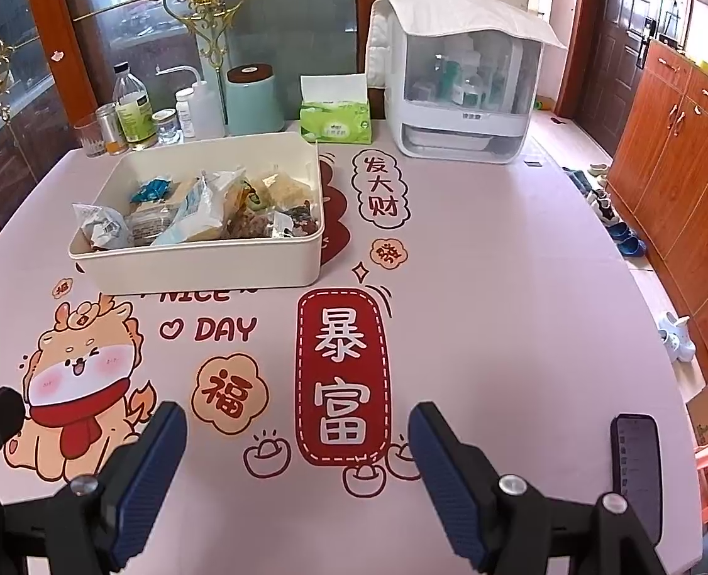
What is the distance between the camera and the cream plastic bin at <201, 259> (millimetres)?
397 millimetres
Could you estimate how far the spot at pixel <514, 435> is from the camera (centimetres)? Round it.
35 centimetres
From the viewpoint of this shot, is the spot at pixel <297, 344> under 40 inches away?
yes
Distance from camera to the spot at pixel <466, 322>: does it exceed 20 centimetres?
yes
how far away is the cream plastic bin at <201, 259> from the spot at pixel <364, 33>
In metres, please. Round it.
0.57 metres
